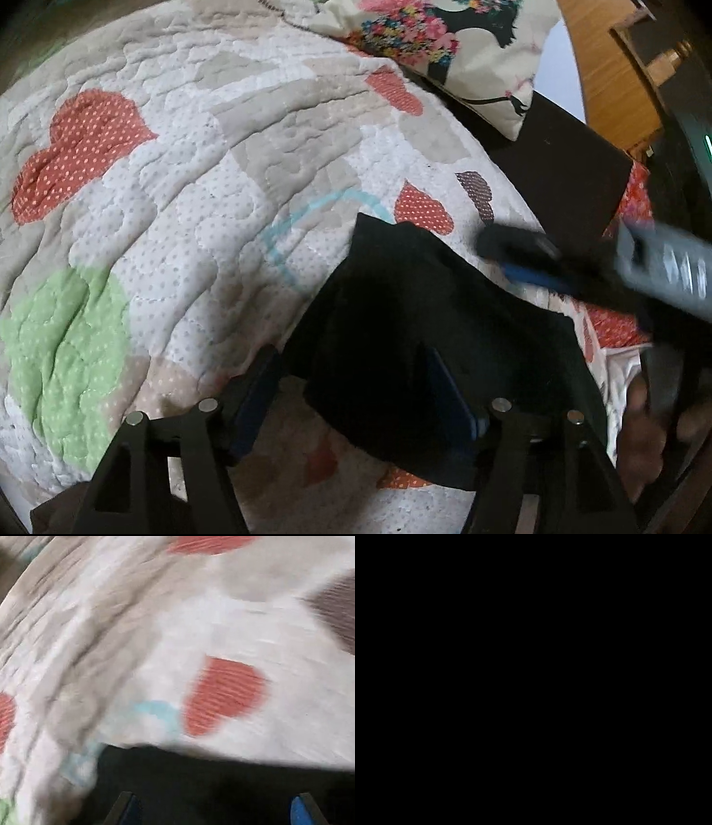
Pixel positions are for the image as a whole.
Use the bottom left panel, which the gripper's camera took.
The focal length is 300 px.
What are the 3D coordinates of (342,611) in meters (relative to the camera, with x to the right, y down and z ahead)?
(0.113, -0.052, 0.182)

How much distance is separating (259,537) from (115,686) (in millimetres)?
180

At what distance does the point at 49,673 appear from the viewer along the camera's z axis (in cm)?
24.2

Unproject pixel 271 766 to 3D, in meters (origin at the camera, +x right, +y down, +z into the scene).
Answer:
(0.051, 0.046, 0.153)

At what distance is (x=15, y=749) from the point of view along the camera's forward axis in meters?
0.234

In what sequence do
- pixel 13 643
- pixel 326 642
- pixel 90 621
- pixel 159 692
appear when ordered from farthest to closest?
pixel 13 643 > pixel 90 621 > pixel 159 692 > pixel 326 642

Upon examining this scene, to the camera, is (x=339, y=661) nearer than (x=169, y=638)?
Yes

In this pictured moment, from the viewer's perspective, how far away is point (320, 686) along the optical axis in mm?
169

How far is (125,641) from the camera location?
0.246 m

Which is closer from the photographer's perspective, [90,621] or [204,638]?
[204,638]

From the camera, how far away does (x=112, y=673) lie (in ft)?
0.780

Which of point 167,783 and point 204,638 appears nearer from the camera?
point 167,783

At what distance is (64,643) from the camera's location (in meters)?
0.247

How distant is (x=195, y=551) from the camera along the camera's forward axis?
26.1cm

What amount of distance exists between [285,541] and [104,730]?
21.7 centimetres

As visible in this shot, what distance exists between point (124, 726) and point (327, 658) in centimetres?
14.9

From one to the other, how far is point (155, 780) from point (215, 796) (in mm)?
40

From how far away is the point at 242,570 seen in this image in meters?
0.232

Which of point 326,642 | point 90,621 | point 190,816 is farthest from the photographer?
point 90,621

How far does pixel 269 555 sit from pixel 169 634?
10.7 centimetres

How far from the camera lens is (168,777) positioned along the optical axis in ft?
0.565

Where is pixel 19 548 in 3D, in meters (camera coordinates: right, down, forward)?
(-0.248, -0.209, 0.382)

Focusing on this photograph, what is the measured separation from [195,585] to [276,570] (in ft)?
0.225
